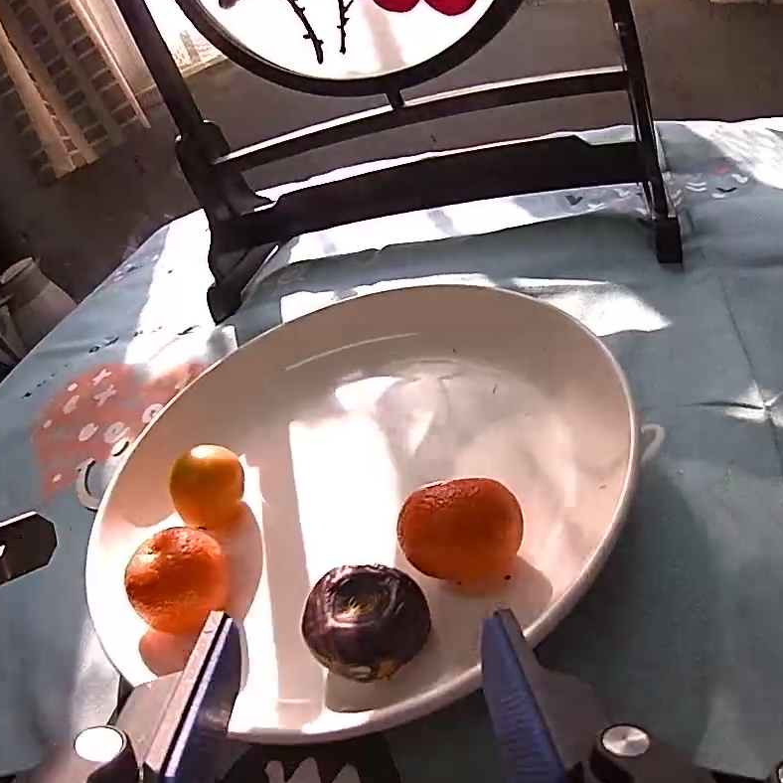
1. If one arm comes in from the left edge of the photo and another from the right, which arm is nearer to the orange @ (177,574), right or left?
left
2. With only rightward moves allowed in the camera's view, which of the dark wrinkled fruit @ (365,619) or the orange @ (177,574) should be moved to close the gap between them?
the orange
